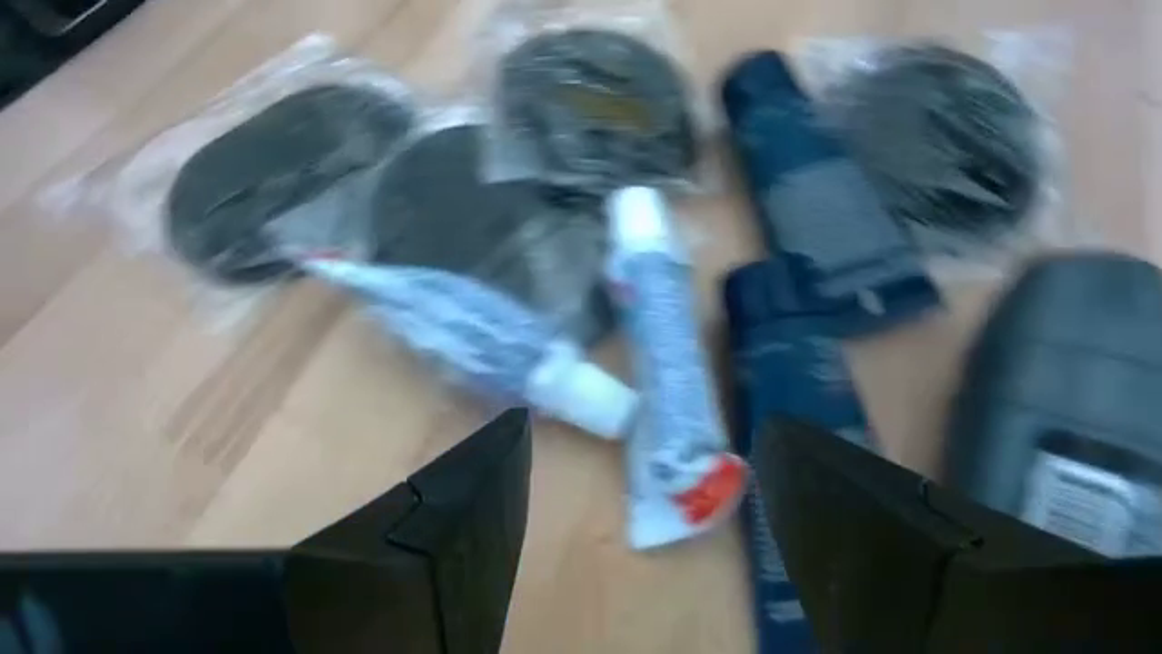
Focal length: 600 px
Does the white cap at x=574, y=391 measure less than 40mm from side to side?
Yes.
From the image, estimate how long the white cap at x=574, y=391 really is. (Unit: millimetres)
29mm.
